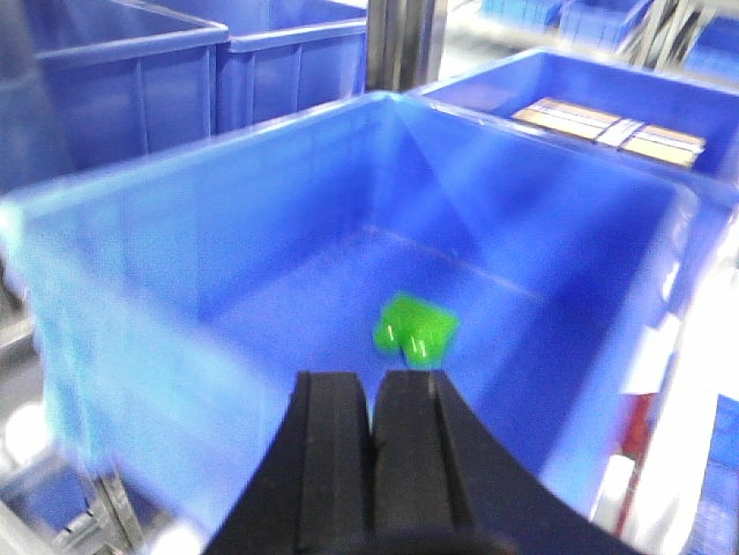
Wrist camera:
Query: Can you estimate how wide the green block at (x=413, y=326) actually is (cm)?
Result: 6 centimeters
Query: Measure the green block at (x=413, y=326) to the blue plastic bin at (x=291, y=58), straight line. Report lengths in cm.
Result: 50 centimeters
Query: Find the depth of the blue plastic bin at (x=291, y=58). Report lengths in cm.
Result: 82 centimeters
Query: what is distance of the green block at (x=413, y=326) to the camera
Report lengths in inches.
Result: 20 inches
